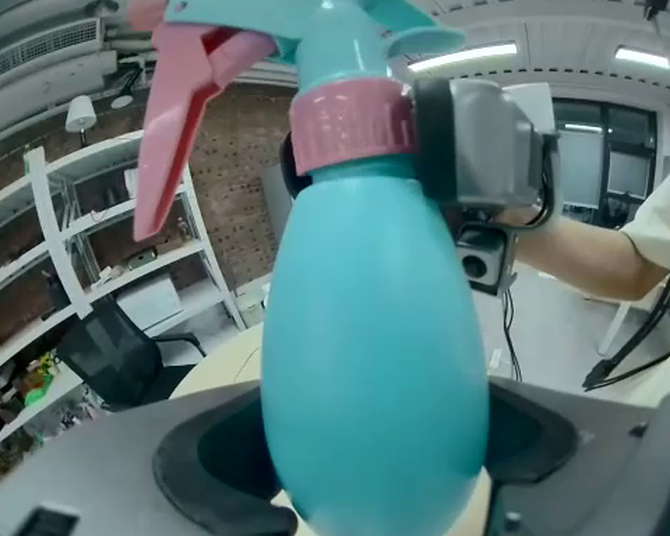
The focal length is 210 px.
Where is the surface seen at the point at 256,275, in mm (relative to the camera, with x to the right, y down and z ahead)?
(-960, 89, 2553)

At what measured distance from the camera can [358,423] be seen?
6.0cm

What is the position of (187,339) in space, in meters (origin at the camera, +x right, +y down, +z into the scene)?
(-0.866, 0.402, 1.100)

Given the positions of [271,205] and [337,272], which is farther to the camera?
[271,205]

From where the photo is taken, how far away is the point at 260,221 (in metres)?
2.455

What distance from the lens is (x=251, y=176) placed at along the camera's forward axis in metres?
2.256

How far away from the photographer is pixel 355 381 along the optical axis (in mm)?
61

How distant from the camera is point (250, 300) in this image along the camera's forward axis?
1905 millimetres

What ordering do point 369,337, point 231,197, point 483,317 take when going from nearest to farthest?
point 369,337
point 483,317
point 231,197

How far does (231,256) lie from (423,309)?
2532 mm

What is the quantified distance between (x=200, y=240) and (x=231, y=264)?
0.736 metres

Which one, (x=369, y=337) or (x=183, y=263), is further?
(x=183, y=263)

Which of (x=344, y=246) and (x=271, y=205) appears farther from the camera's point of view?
(x=271, y=205)

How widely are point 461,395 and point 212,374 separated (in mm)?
832

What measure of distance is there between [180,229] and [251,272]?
1.008 m

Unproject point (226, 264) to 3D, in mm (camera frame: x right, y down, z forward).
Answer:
(-1196, -43, 2272)

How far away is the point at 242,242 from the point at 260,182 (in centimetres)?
71.0

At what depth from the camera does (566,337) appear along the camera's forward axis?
3.678ft

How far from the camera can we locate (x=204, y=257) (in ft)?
6.477

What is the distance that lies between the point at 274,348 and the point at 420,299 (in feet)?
0.182

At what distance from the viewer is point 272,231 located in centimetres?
257.9

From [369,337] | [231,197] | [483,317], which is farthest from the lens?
[231,197]

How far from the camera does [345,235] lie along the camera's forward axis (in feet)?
0.220
